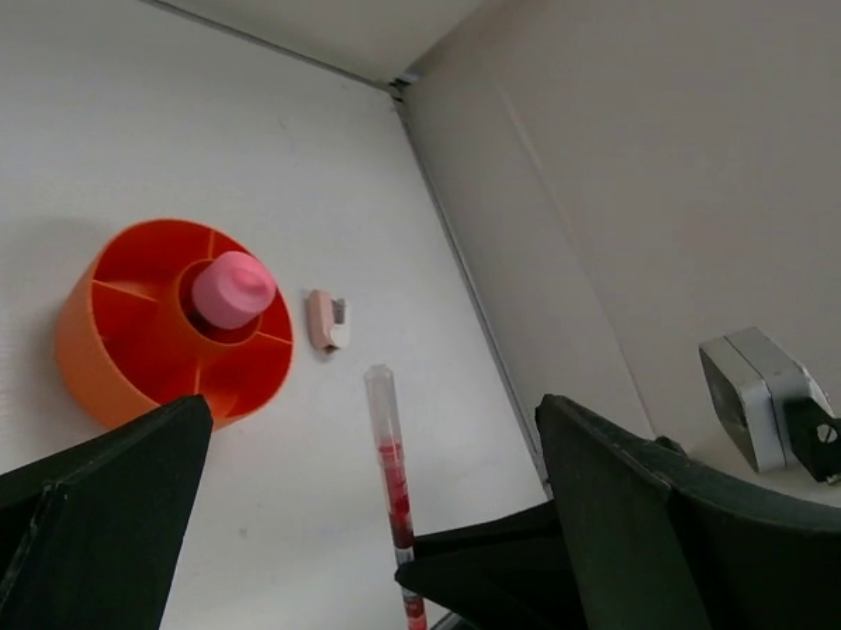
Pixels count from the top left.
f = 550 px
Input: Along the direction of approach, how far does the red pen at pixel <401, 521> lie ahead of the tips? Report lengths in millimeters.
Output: 5 mm
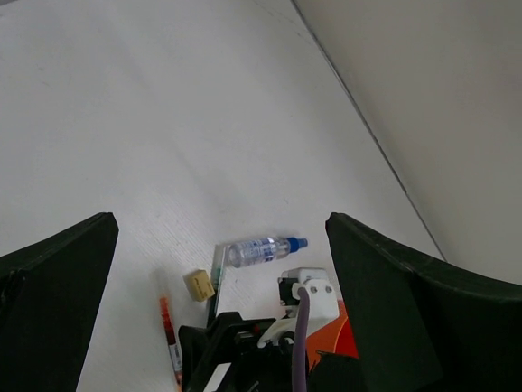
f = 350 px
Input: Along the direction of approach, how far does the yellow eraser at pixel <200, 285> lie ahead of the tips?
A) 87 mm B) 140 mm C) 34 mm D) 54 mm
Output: A
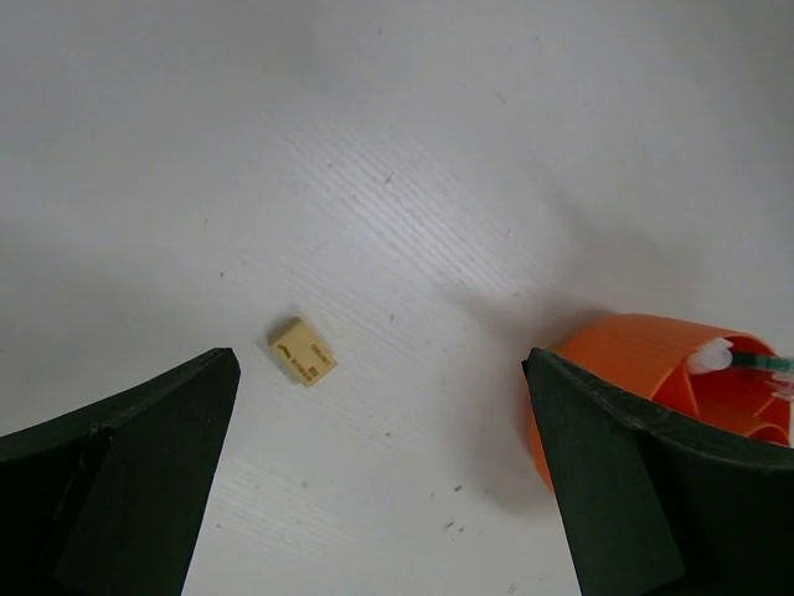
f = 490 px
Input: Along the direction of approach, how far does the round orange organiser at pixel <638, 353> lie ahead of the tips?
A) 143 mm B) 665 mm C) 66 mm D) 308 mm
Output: C
